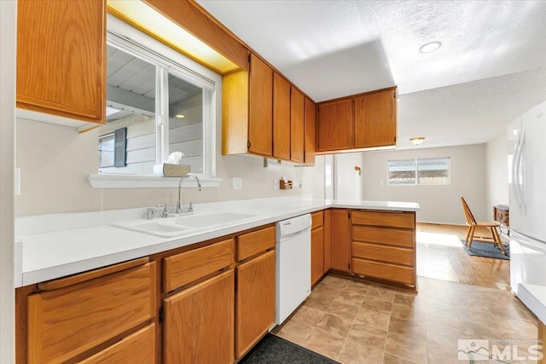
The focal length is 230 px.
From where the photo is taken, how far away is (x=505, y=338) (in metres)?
1.67

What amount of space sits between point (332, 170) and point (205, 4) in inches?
147

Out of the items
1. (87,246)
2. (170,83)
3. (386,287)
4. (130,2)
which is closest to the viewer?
(87,246)

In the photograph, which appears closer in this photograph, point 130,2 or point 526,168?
point 130,2

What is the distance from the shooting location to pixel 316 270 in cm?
247

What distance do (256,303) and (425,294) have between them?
192 cm

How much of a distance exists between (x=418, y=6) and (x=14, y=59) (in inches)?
76.4

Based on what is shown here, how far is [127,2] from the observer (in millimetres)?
1252

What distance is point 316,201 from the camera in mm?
3141

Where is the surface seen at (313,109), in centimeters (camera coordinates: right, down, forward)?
(55, -99, 312)

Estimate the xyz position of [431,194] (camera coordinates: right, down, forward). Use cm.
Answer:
(482, 39, 695)

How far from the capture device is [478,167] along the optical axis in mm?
6402

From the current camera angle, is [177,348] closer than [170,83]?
Yes

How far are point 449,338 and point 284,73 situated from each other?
2.64 metres

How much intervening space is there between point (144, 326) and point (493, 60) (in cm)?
320

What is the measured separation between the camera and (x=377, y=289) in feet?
8.07

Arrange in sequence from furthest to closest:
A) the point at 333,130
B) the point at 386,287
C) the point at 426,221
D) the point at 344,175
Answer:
the point at 426,221 > the point at 344,175 > the point at 333,130 > the point at 386,287

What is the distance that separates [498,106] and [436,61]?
2.26m

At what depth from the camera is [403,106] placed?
341cm

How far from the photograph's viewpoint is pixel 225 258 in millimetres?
1236

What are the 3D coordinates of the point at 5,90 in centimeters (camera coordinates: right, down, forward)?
(-57, -19, 48)

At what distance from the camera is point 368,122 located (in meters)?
2.78

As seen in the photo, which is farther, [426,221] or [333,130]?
[426,221]
